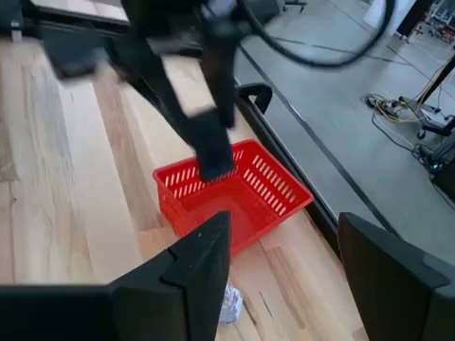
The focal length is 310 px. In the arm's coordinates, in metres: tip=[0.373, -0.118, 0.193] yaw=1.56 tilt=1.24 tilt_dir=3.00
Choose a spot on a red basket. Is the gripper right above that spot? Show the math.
Red basket: at (259, 192)
Going straight down, the gripper lands: below the image
Gap right in the image ≈ 0.066 m
Gap up in the image ≈ 0.222 m
Image right, in the arm's axes = (cos(yaw), sin(yaw)) = (cos(1.56), sin(1.56)) = (0.011, 1.000)
Image up, in the arm's axes = (-sin(yaw), cos(yaw)) = (-1.000, 0.011)
Move = gap right × image right + gap up × image up = 0.066 × (0.011, 1.000) + 0.222 × (-1.000, 0.011) = (-0.221, 0.068) m
Goal = tip + move = (0.373, -0.118) + (-0.221, 0.068) = (0.152, -0.050) m
Distance to move = √((-0.221)² + 0.068²) = 0.231 m
Lined up (within 0.02 m)? 0.231 ≥ 0.02, so no
